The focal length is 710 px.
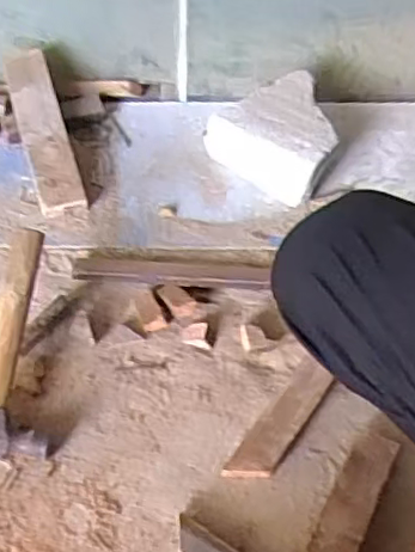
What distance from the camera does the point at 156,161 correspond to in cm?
84.8

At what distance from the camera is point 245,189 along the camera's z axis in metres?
0.83

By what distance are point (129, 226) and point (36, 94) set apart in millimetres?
186

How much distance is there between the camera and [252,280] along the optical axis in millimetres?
752

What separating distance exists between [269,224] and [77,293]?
0.757 feet

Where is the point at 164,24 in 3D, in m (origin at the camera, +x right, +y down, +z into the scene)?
(-0.054, -0.303, 0.879)

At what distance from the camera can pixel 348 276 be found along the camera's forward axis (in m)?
0.46

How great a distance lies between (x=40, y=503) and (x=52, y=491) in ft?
0.05

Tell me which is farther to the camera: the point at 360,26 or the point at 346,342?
the point at 360,26

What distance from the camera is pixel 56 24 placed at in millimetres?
871

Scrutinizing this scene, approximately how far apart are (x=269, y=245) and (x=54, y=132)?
273mm

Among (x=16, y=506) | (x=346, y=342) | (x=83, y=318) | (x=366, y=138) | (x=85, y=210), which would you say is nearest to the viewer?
(x=346, y=342)

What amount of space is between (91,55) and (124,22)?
0.186ft

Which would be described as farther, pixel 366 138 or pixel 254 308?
pixel 366 138

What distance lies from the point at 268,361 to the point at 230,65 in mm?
385

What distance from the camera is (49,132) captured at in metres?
0.80

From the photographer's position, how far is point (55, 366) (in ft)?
2.28

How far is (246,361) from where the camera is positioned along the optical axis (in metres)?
0.72

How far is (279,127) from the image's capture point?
2.591ft

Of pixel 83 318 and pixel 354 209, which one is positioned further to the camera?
pixel 83 318

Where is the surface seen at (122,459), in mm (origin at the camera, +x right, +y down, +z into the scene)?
(-79, 172, 649)

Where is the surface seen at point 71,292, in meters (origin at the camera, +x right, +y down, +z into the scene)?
(-0.145, 0.017, 0.741)

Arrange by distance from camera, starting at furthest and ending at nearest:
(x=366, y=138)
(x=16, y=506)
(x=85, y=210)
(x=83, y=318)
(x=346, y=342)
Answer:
(x=366, y=138) → (x=85, y=210) → (x=83, y=318) → (x=16, y=506) → (x=346, y=342)
